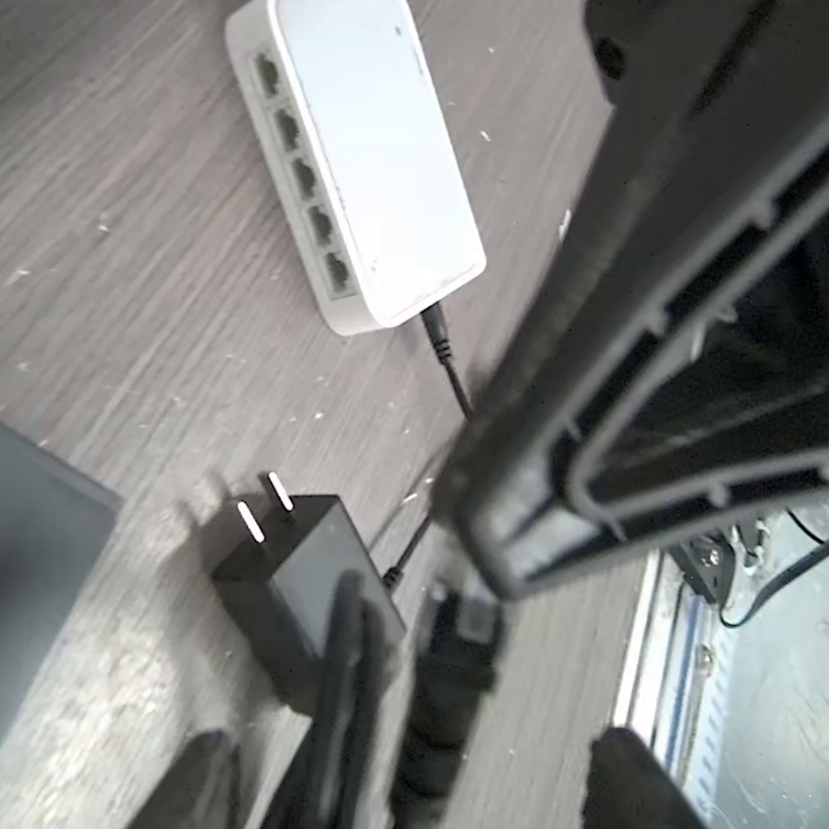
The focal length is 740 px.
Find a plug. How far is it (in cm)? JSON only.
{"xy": [275, 579], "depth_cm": 19.2}
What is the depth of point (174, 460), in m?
0.20
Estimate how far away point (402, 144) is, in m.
0.25
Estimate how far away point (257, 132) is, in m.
0.23
